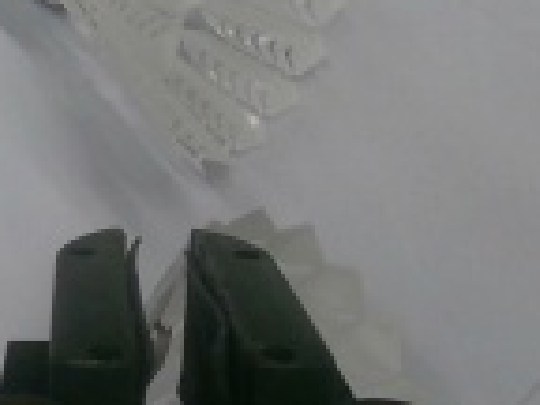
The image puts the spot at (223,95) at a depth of 7.8 inches.
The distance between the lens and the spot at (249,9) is 7.9 inches.
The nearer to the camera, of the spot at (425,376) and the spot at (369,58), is the spot at (425,376).
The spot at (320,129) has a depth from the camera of 7.9 inches.
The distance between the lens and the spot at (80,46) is 7.8 inches.
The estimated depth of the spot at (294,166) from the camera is 7.7 inches.
